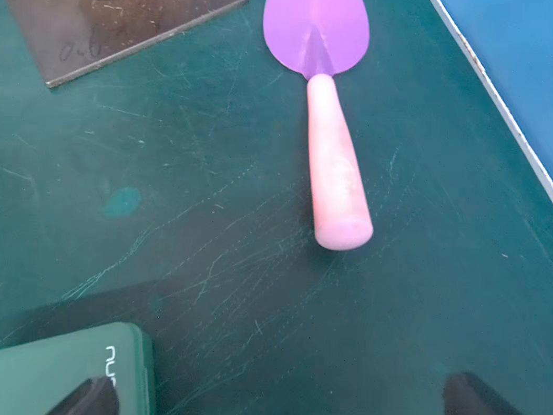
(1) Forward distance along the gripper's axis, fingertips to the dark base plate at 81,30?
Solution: In the gripper's forward direction, the gap from the tips to the dark base plate at 81,30 measures 0.196 meters.
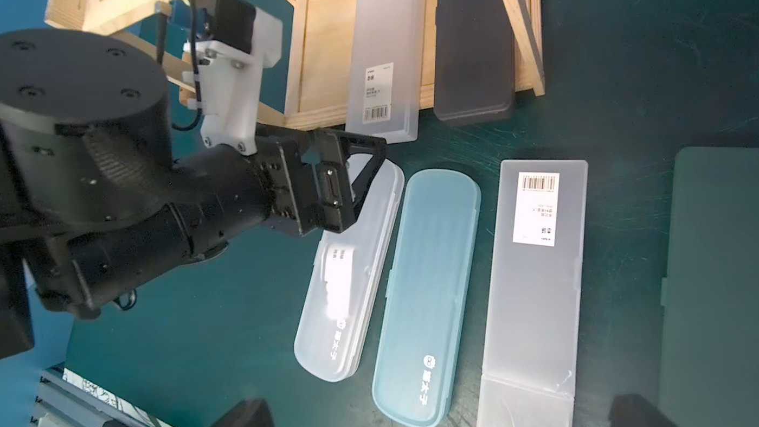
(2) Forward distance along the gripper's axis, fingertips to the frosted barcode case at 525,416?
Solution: In the gripper's forward direction, the gap from the tips to the frosted barcode case at 525,416 measures 0.123 meters.
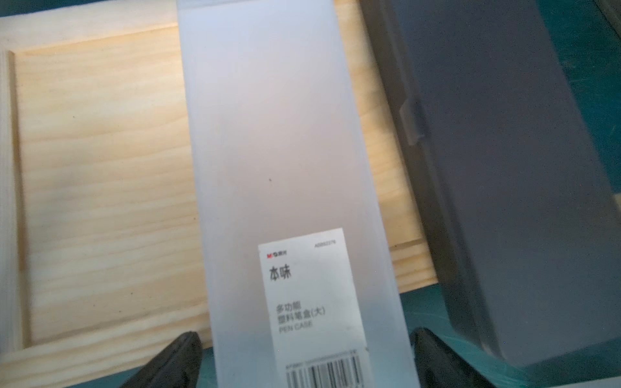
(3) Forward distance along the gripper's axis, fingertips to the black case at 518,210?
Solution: In the gripper's forward direction, the gap from the tips to the black case at 518,210 measures 0.018 meters.
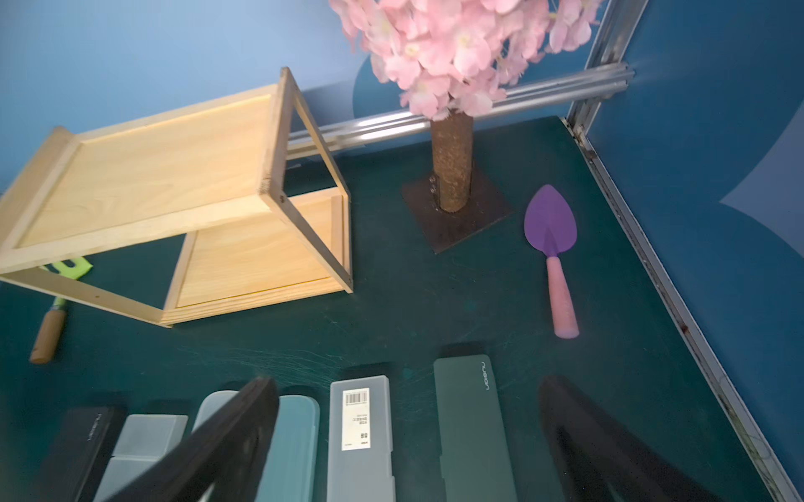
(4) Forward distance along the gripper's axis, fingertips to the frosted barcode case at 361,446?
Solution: In the gripper's forward direction, the gap from the tips to the frosted barcode case at 361,446 measures 0.125 meters.
